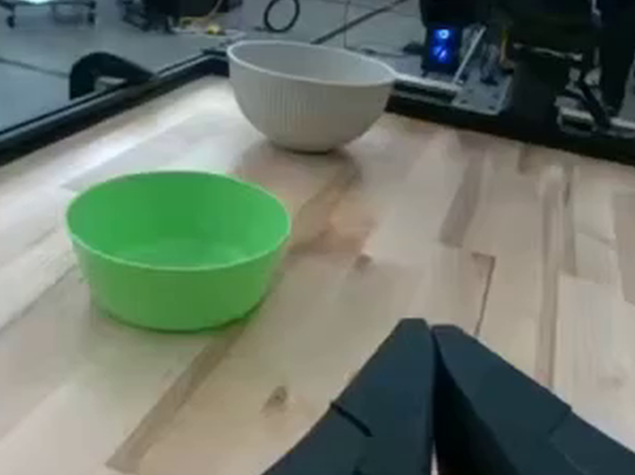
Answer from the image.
less depth (the spot at pixel x=7, y=268 vs the spot at pixel x=109, y=450):
the spot at pixel x=109, y=450
less depth (the spot at pixel x=376, y=471 vs the spot at pixel x=173, y=429):
the spot at pixel x=376, y=471
depth at the spot at pixel x=279, y=81:
0.569 metres
